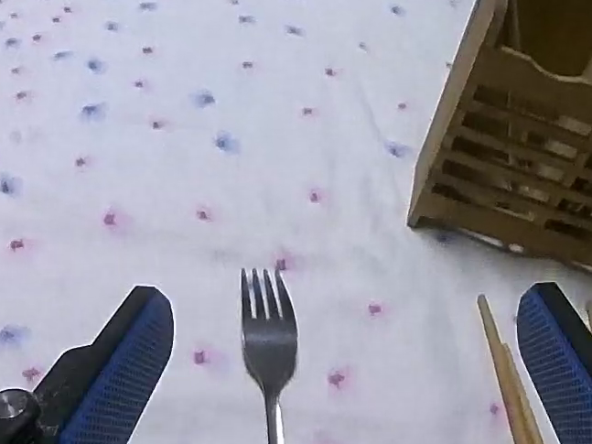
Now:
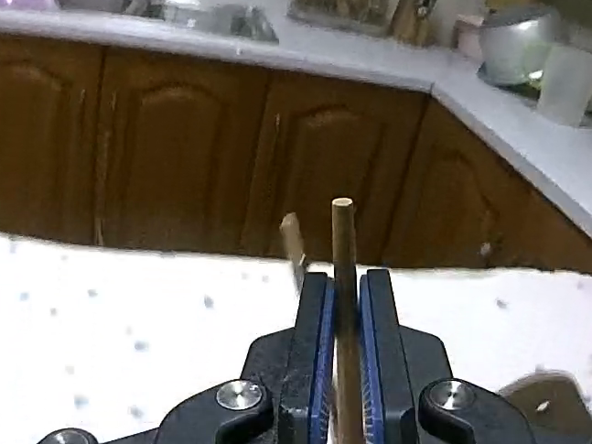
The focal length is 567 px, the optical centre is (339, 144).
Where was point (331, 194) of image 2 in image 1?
out of view
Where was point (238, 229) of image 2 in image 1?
hidden
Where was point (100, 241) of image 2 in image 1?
hidden
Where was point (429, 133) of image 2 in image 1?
out of view
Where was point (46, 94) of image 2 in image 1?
out of view
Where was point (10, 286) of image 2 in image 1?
out of view
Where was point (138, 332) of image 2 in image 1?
out of view
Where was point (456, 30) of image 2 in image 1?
out of view
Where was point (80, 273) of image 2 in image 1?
out of view
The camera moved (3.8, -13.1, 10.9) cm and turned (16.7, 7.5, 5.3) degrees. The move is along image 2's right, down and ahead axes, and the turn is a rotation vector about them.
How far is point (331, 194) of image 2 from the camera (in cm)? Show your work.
Match in image 1: out of view, so can't triangulate
Depth by eye ≈ 131.1 cm
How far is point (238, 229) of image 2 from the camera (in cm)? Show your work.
Match in image 1: hidden, so can't triangulate
Depth by eye ≈ 129.5 cm
